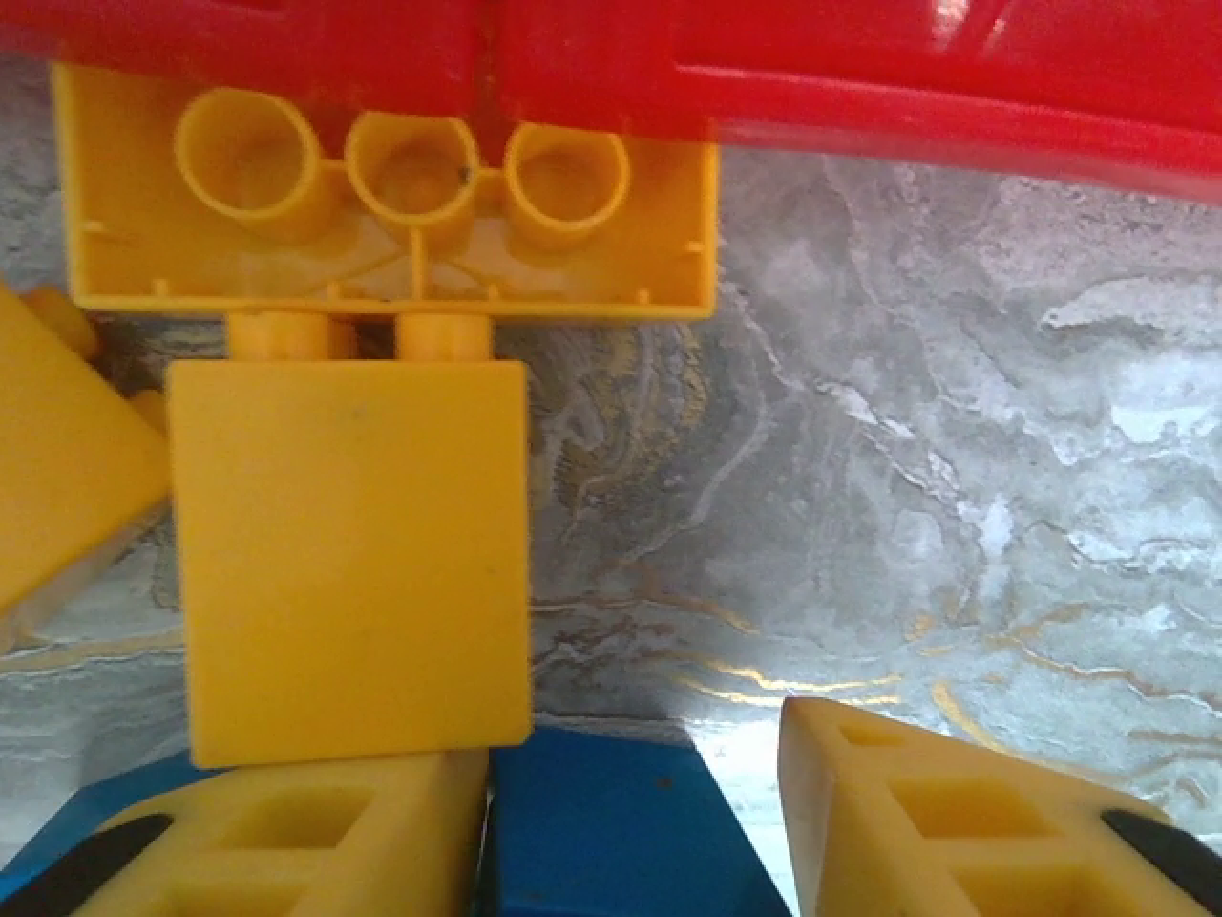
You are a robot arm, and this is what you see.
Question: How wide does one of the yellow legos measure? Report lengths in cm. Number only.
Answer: 3.1

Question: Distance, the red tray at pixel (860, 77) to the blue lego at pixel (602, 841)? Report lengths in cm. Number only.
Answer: 8.0

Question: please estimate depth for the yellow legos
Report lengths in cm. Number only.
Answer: 6.9

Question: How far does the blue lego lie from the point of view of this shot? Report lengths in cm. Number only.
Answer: 8.0

